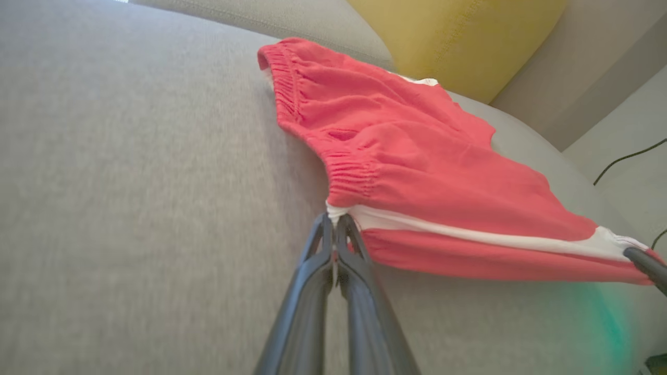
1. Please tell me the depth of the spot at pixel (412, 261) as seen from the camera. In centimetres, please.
roughly 13.6 centimetres
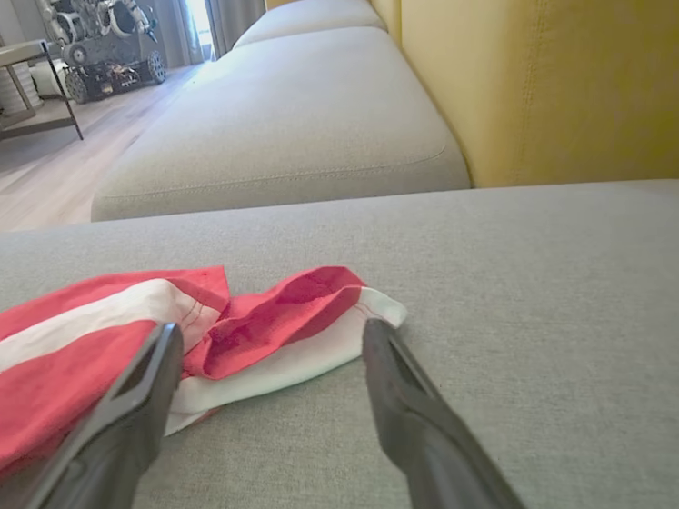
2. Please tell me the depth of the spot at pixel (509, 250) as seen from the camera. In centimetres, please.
roughly 33.6 centimetres
